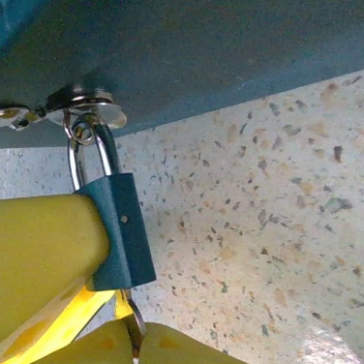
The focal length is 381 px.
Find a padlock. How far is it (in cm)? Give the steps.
Position in the image: (122, 234)
Endpoints: (96, 114), (123, 288)
Apparent size = √((123 − 96)² + (288 − 114)²) = 176 px
Actual size ≈ 4.0 cm
Distance from the camera = focal length × actual size ÷ apparent size = 381 × 4.0 ÷ 176 = 8.7 cm
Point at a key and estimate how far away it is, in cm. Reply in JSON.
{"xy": [135, 319], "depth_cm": 8.8}
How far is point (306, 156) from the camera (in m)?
0.09
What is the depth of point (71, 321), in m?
0.10
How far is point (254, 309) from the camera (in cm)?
11.1
